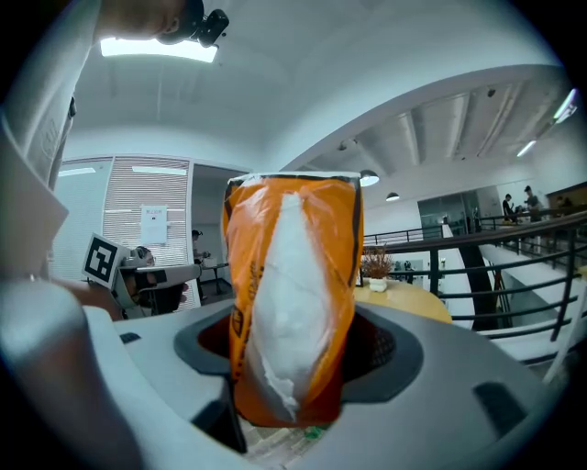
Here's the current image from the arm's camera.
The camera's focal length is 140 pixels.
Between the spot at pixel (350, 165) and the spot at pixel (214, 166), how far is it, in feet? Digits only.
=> 13.6
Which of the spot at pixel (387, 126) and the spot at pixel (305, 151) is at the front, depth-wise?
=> spot at pixel (305, 151)
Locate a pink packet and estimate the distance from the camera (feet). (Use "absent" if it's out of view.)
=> absent
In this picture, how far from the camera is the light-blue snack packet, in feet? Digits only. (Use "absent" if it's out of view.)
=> absent
